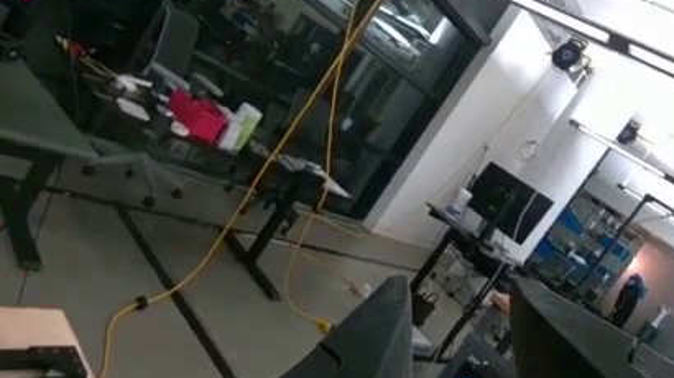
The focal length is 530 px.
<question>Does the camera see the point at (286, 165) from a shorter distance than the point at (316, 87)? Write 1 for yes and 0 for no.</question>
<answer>1</answer>
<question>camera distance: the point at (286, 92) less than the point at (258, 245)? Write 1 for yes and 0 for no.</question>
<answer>0</answer>
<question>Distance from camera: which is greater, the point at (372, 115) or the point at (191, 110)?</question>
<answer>point at (372, 115)</answer>
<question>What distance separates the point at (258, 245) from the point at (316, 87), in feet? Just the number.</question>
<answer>5.0</answer>
